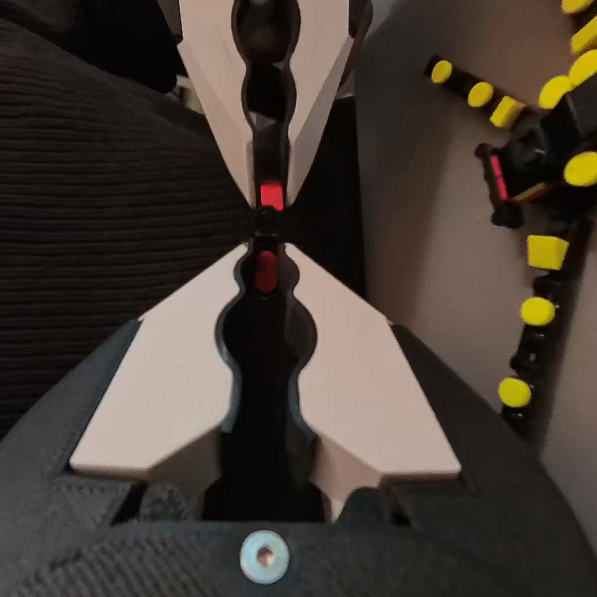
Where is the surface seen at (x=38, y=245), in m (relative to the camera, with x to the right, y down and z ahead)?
(-0.123, -0.026, 0.177)

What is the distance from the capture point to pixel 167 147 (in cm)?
20.4

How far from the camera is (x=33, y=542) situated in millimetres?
54

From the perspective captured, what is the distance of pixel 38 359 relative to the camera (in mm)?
168

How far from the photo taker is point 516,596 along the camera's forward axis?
5.1 cm

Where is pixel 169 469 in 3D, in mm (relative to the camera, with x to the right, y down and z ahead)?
(-21, 27, 64)

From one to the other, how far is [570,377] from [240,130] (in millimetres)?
130

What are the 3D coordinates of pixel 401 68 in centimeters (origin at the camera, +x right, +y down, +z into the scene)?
(5.0, -11.7, 20.1)

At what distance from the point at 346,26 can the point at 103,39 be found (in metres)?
0.256

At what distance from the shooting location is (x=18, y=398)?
164mm

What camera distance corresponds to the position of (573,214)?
11.6 centimetres

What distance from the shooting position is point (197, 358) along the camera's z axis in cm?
8.4

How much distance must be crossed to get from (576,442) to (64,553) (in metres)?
0.125

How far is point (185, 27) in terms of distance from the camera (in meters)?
0.135

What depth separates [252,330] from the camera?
0.190 meters
